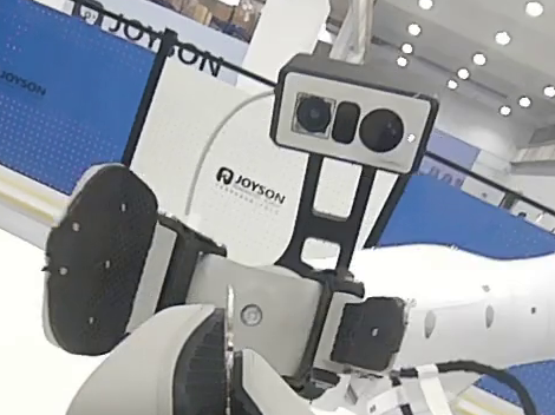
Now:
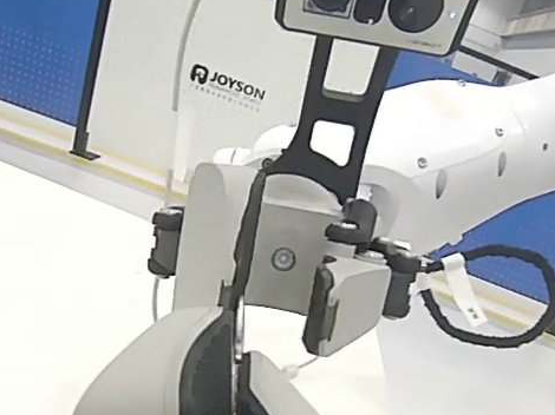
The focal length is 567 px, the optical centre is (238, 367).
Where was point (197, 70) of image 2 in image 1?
[223, 172]
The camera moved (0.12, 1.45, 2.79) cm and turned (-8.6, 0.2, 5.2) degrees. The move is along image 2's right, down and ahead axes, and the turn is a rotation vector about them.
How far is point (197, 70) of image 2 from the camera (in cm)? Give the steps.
Same point in image 1: (223, 172)
Lens distortion: small
Without the rotation = (223, 172) rotated by (8.6, -0.2, -5.2) degrees = (197, 73)
Disparity in y = 73 − 70 = 3 px, too small to triangulate
Depth ≈ 299.4 cm
